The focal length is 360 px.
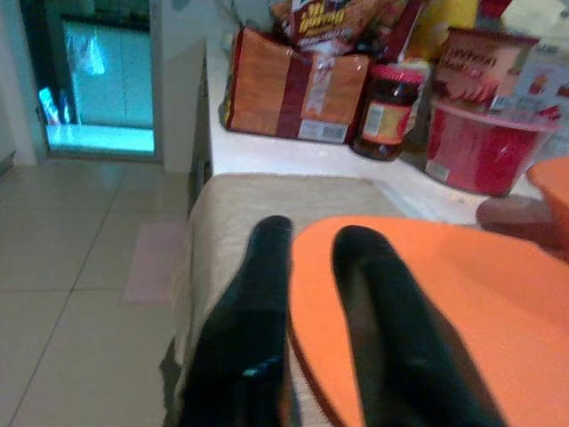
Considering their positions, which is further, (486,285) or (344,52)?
(344,52)

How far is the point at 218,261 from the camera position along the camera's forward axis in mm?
232

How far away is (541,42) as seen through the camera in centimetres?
43.3

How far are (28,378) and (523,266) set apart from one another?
1.055 meters

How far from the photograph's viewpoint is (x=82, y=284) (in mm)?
1113

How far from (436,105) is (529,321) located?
10.44 inches

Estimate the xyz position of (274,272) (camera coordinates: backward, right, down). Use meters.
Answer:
(-0.076, -0.003, 0.013)

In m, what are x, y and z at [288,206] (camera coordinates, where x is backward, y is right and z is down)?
(-0.304, 0.000, -0.005)

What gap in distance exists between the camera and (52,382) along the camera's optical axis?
85.3 cm

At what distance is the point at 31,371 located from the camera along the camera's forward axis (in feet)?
2.846

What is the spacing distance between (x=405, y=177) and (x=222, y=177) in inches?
8.56

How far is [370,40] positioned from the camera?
44.2cm

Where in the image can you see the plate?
[462, 303]

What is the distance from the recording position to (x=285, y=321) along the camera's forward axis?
64 mm

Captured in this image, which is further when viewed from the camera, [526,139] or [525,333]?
[526,139]

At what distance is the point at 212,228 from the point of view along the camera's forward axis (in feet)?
0.879

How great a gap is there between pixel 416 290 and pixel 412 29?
1.488ft

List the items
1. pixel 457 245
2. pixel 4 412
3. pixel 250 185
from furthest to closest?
1. pixel 4 412
2. pixel 250 185
3. pixel 457 245
